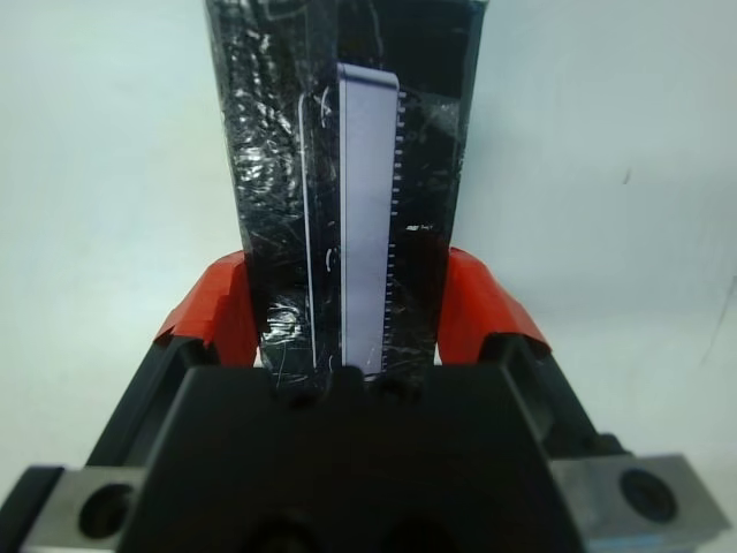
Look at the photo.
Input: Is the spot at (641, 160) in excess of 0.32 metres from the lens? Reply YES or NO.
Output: NO.
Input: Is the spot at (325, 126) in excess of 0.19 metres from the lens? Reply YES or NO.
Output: NO.
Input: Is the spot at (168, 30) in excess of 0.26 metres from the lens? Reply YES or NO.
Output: NO.
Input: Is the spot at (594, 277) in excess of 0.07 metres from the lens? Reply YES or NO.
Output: YES.
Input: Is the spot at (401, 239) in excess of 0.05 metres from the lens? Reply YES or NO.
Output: YES.
